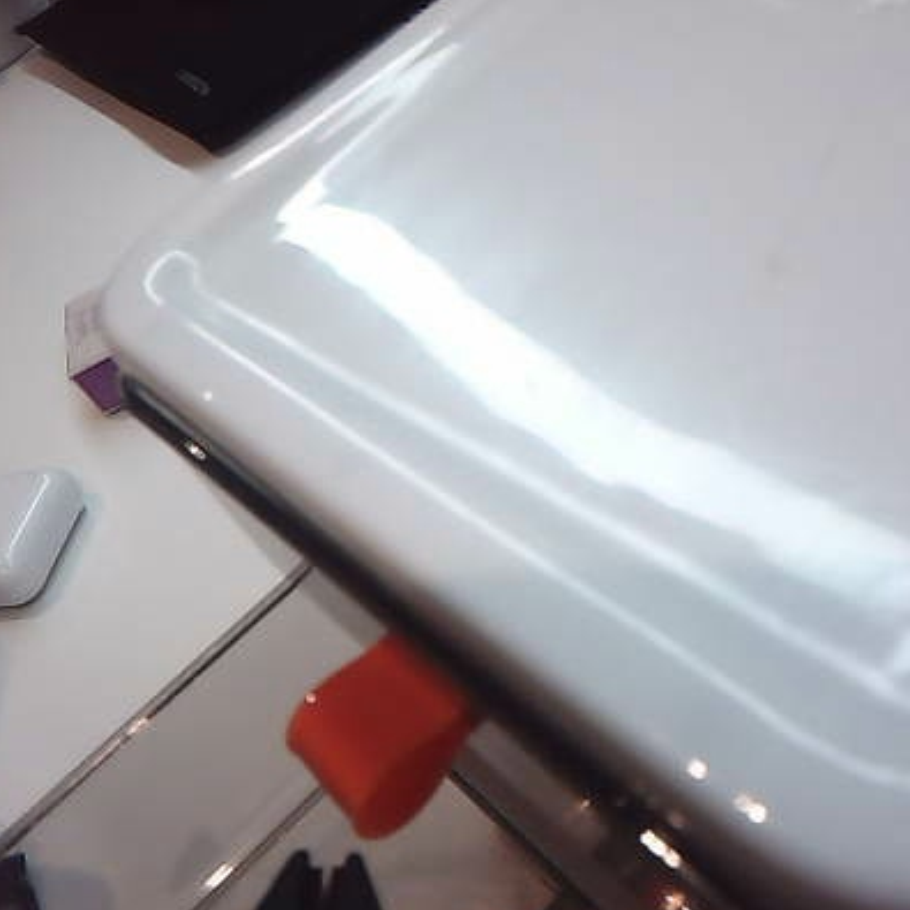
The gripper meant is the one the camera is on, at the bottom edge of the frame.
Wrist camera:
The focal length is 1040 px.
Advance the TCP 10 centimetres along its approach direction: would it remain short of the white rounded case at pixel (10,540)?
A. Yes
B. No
A. Yes
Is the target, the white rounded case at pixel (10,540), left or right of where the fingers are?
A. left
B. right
A. left
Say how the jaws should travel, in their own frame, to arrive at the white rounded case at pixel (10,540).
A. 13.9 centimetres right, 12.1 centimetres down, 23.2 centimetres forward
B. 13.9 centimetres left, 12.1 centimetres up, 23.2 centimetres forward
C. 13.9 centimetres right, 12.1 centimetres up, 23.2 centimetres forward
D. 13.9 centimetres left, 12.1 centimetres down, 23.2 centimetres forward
D. 13.9 centimetres left, 12.1 centimetres down, 23.2 centimetres forward
